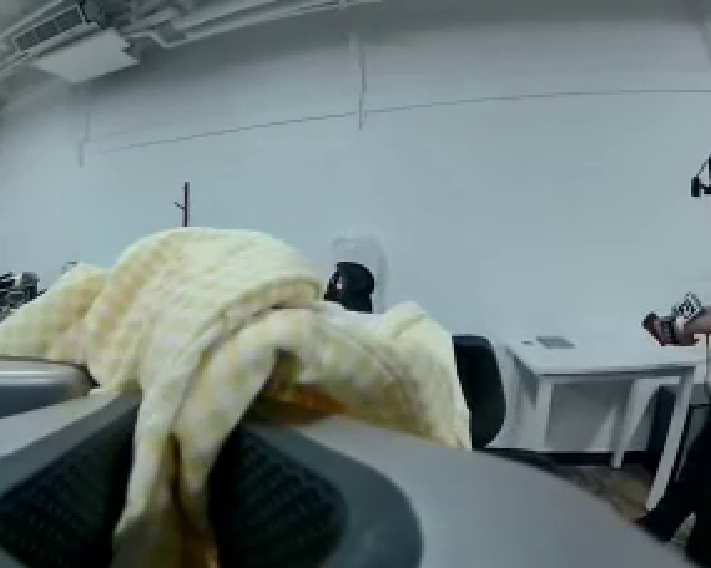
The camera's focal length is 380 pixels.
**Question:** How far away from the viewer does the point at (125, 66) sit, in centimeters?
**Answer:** 230.5 centimeters

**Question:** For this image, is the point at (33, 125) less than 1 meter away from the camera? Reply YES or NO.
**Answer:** NO

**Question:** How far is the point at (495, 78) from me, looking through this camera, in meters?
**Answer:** 2.186 meters

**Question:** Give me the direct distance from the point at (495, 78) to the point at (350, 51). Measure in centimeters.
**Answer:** 92.4 centimeters

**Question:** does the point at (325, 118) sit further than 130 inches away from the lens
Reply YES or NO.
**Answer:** NO

